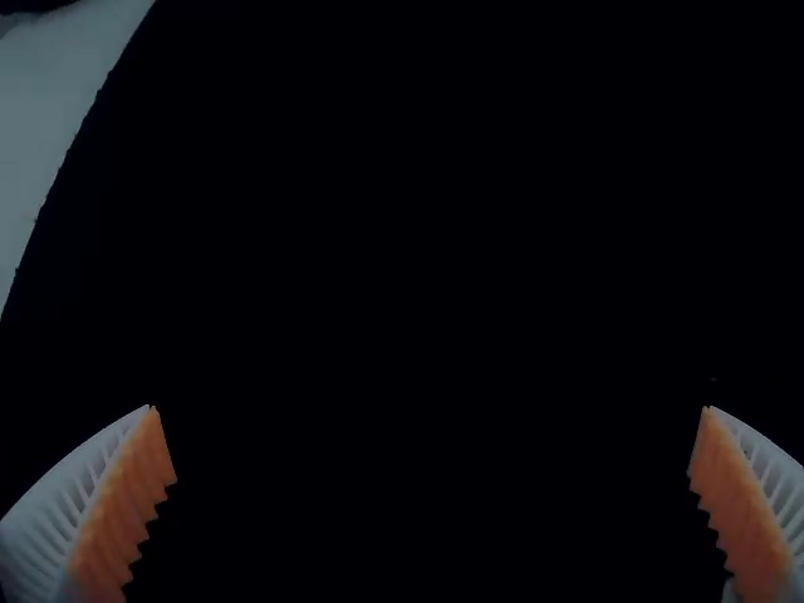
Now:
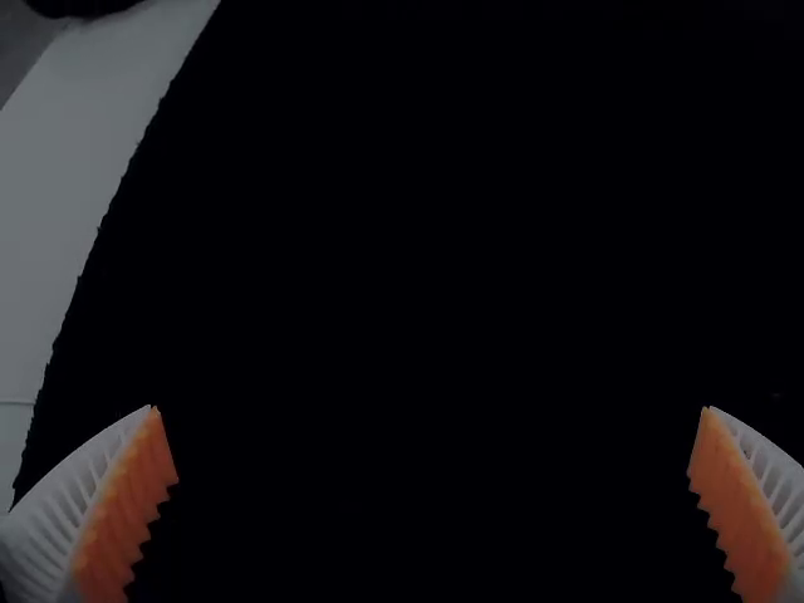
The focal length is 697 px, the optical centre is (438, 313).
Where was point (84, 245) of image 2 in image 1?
[22, 238]
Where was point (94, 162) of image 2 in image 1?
[35, 155]
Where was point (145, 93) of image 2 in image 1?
[85, 85]
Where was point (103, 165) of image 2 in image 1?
[43, 157]
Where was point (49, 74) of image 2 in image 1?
out of view
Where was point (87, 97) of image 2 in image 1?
[31, 91]
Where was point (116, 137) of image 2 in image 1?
[55, 130]
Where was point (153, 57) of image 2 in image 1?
[95, 49]
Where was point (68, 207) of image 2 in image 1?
[9, 201]
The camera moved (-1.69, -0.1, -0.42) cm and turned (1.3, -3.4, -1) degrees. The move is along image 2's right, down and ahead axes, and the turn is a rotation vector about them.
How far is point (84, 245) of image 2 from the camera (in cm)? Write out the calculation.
In image 1: (22, 238)
Lens distortion: too large to triangulate
Estimated depth ≈ 35.0 cm
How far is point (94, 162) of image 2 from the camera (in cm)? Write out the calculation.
In image 1: (35, 155)
Lens distortion: too large to triangulate
Estimated depth ≈ 40.0 cm
